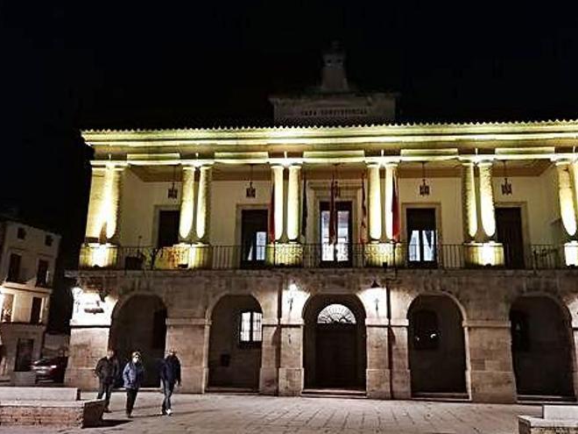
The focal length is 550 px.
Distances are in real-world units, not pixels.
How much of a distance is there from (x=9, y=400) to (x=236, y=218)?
12.5m

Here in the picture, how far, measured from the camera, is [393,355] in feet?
59.7

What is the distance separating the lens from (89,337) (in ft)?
64.2

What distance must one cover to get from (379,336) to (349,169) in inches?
259

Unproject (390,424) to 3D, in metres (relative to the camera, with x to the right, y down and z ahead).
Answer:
(2.19, 4.48, 11.85)

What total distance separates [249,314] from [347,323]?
12.7 feet

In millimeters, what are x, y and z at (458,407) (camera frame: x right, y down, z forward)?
(4965, 5566, 16001)

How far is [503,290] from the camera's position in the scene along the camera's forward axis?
1823cm

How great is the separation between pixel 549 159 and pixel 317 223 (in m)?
8.84

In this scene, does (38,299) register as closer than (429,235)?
No

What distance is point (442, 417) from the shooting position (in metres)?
13.5

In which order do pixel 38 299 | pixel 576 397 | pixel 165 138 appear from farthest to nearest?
pixel 38 299, pixel 165 138, pixel 576 397

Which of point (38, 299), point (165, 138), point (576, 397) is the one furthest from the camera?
point (38, 299)

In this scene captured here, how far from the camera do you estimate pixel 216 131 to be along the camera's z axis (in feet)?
67.6

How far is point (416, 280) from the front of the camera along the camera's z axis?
18.6 metres

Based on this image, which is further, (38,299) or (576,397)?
(38,299)

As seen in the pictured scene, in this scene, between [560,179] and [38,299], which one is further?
[38,299]

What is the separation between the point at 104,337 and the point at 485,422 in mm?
12984

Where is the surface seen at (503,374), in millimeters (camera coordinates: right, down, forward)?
(6973, 5112, 17663)

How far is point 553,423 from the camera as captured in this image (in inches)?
341

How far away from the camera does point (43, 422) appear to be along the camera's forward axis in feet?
33.7

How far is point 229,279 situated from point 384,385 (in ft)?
20.8

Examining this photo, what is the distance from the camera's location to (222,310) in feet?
71.3
